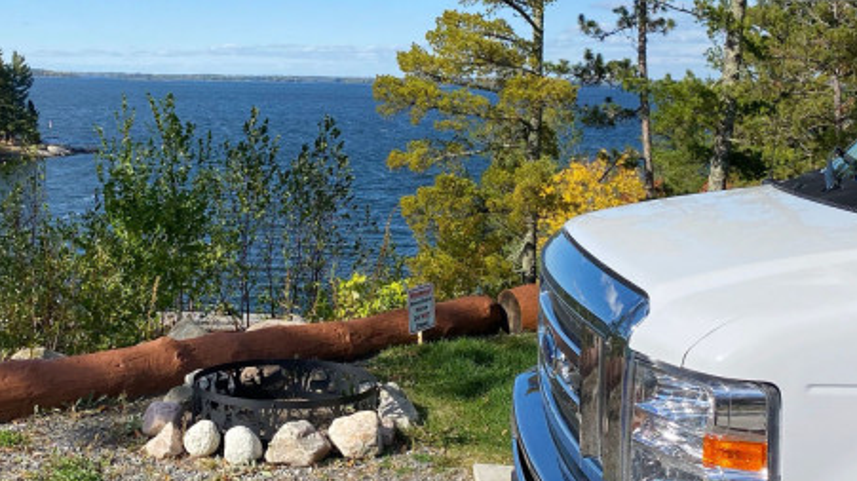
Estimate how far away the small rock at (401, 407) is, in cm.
600.4
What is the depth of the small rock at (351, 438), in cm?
553.5
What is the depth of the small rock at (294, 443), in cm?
543.0
